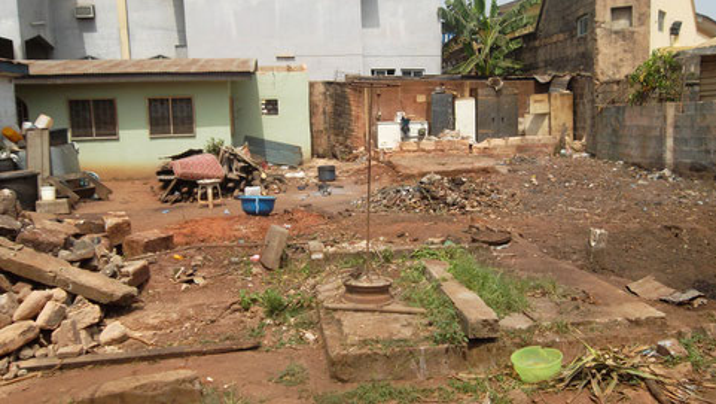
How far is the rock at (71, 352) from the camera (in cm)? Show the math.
Edge pixels: (54, 353), (85, 349)
Real span ~ 25.8 cm
Span in pixels = sqrt((85 - 54)**2 + (353 - 349)**2) = 31 px
Focal length ~ 560 px
Distance from the camera = focal length * real span / span in pixels = 560 * 25.8 / 31 = 466.1 cm
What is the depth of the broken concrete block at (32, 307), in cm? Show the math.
Edge pixels: (43, 290), (17, 321)
Real span ~ 36.1 cm
Span in pixels = sqrt((43 - 17)**2 + (321 - 290)**2) = 40 px
Distance from the camera = focal length * real span / span in pixels = 560 * 36.1 / 40 = 505.4 cm
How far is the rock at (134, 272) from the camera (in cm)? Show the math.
Edge pixels: (119, 274), (150, 274)
Real span ~ 34.2 cm
Span in pixels = 150 - 119 = 31 px
Distance from the camera = focal length * real span / span in pixels = 560 * 34.2 / 31 = 617.8 cm
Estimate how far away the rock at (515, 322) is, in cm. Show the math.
Edge pixels: (499, 323), (533, 321)
Real span ~ 29.1 cm
Span in pixels = sqrt((533 - 499)**2 + (323 - 321)**2) = 34 px
Distance from the camera = focal length * real span / span in pixels = 560 * 29.1 / 34 = 479.3 cm
